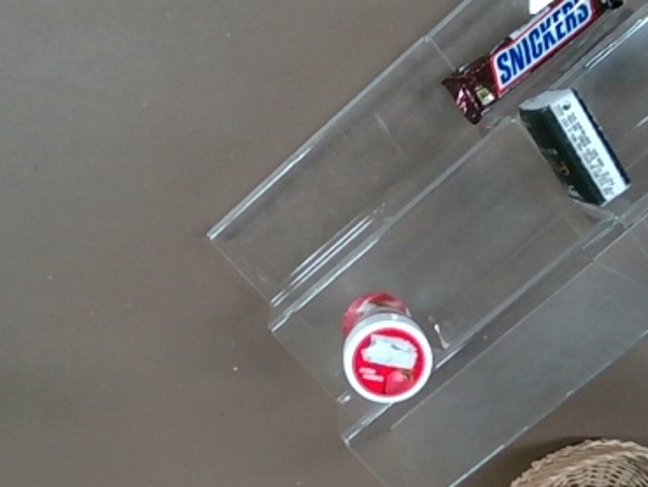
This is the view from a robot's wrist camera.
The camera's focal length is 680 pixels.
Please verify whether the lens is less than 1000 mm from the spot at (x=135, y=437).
yes
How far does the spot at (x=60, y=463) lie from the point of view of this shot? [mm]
That's 601 mm.
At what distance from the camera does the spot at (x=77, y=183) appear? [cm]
The spot at (x=77, y=183) sits about 56.3 cm away.
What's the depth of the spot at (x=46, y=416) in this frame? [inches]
It's about 23.4 in away.
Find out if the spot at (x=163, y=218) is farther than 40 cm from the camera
yes
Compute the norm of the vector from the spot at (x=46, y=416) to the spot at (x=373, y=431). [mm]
approx 322 mm
